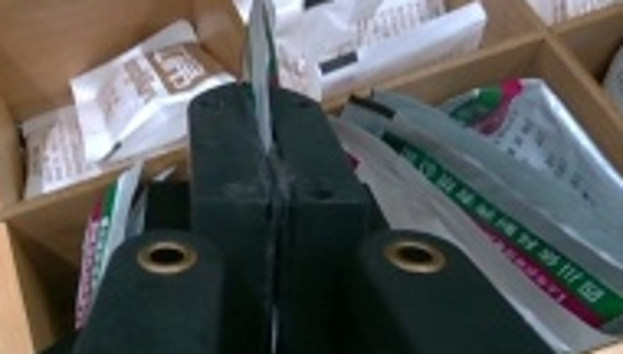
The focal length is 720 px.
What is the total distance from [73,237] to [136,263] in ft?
0.352

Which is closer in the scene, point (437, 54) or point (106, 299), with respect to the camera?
point (106, 299)

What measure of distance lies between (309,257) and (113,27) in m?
0.157

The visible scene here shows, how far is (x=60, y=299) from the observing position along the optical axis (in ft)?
0.612

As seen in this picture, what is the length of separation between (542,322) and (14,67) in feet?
0.522

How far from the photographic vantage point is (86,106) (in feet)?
0.719

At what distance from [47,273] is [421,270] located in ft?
0.421

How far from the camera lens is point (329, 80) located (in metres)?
0.174

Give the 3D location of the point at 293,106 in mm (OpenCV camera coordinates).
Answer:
(-3, -11, 107)

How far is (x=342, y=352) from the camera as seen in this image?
3.26 inches

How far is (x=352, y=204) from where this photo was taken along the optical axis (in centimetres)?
7.9

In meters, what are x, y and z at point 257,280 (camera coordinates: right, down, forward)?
(-0.006, 0.011, 0.082)

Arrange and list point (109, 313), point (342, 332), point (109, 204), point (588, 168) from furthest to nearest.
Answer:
point (588, 168)
point (109, 204)
point (342, 332)
point (109, 313)

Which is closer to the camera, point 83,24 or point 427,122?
point 427,122

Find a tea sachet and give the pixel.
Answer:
(257, 37)

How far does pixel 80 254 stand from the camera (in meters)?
0.176

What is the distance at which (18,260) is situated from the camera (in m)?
0.149

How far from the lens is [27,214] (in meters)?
0.152
